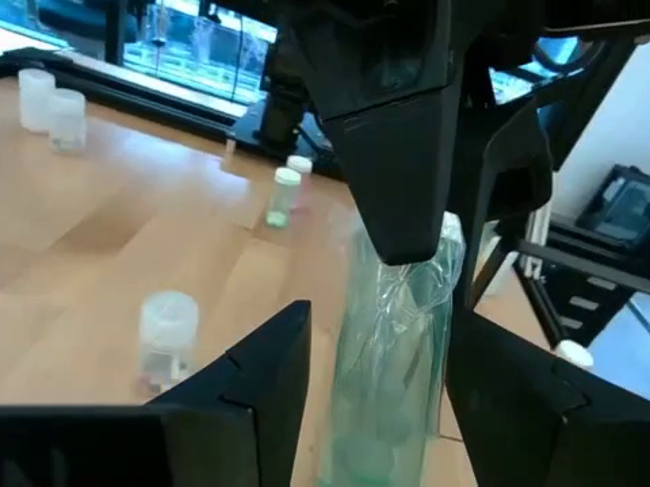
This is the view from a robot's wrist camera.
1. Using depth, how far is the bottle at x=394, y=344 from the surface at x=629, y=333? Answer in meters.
2.606
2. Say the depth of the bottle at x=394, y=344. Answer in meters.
0.091
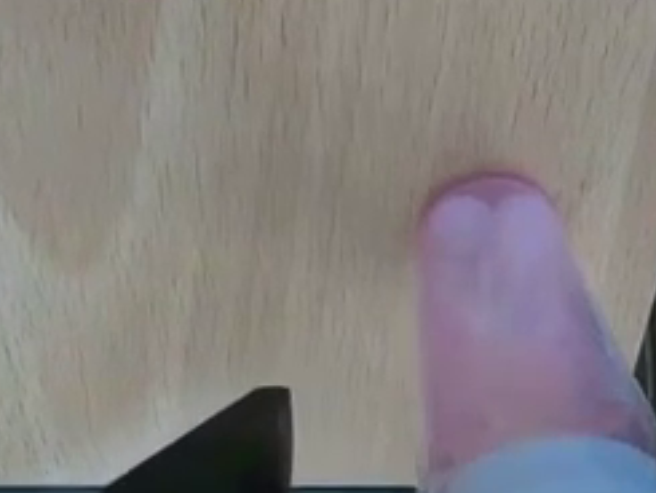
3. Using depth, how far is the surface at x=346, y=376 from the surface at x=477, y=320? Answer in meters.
0.058
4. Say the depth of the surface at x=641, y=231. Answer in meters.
0.133
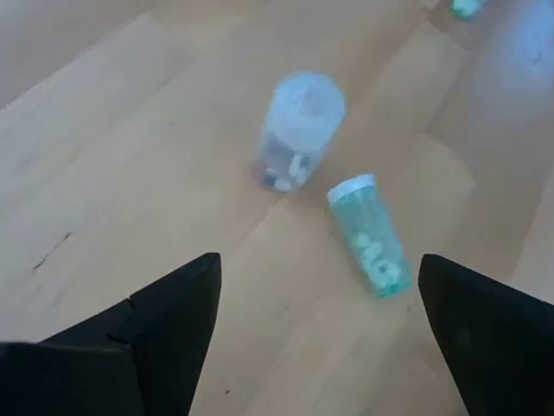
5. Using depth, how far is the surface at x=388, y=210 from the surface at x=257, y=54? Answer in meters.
0.132
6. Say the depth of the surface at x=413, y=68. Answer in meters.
0.276
